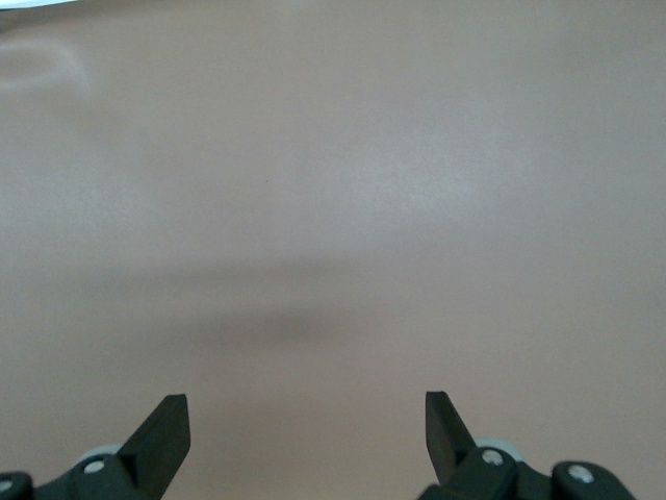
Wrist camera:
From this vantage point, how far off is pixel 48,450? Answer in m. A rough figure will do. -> 0.68 m
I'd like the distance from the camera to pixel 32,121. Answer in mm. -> 628 mm
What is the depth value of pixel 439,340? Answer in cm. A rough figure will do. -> 62 cm
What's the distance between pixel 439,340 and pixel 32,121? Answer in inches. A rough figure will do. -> 29 in
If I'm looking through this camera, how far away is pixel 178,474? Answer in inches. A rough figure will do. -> 26 in
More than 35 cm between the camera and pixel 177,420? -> no
